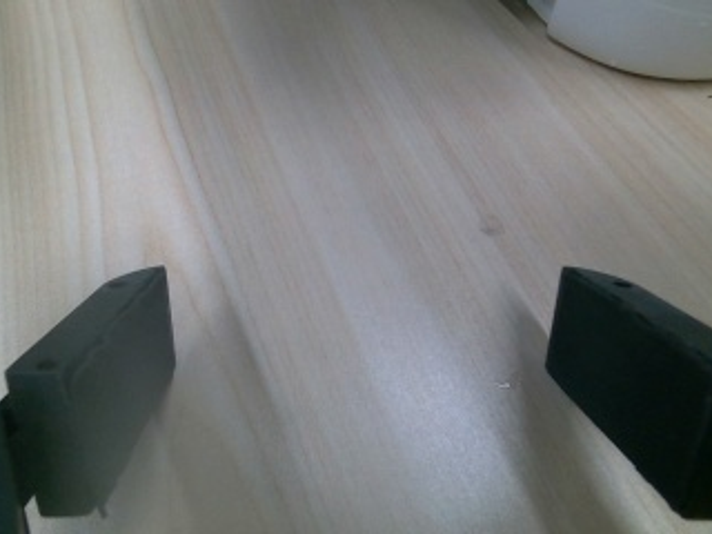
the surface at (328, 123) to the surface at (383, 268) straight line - 0.048m
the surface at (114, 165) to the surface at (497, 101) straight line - 0.109m
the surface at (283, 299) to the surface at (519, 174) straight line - 0.070m
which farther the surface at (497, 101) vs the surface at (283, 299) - the surface at (497, 101)
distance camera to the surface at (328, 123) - 0.135m
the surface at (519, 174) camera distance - 0.130m
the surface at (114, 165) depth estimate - 0.123m
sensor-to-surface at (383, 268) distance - 0.113m
